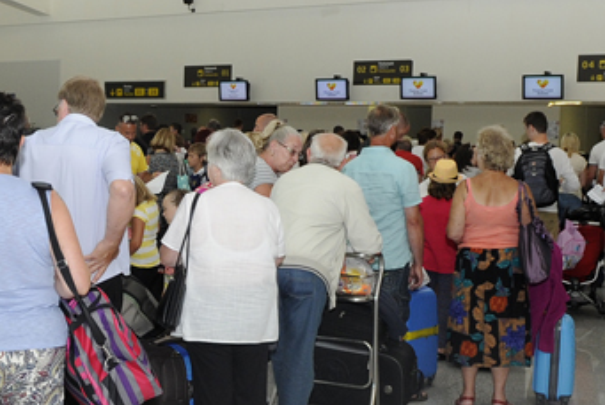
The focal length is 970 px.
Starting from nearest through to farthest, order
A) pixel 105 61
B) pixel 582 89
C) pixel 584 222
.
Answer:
pixel 584 222
pixel 582 89
pixel 105 61

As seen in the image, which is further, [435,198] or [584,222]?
[584,222]

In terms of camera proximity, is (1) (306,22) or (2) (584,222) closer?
(2) (584,222)

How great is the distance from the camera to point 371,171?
5.52 metres

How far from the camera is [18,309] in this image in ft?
9.12

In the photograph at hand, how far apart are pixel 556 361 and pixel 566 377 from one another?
0.11m

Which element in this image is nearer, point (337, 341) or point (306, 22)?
point (337, 341)

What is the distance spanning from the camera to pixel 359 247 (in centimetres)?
470

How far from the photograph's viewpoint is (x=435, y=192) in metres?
6.73

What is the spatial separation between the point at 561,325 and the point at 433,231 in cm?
129

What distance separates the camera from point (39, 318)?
2.81 m

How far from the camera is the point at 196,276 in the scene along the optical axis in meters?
3.90

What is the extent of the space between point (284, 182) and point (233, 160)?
78cm

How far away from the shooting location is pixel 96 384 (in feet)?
10.2

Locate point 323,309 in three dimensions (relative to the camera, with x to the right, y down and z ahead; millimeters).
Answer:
(99, 518, 4684)

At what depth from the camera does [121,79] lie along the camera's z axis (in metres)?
18.2

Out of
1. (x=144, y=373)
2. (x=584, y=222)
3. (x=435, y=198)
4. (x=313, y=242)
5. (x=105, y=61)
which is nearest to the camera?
(x=144, y=373)

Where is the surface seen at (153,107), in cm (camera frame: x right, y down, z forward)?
(-288, -183, 1863)

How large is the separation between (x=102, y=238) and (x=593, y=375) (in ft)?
13.1

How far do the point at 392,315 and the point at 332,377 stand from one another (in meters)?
0.45

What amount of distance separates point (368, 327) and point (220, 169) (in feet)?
4.80

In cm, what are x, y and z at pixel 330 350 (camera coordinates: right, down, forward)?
(15, 78, 510)

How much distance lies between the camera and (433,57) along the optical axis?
15739 millimetres
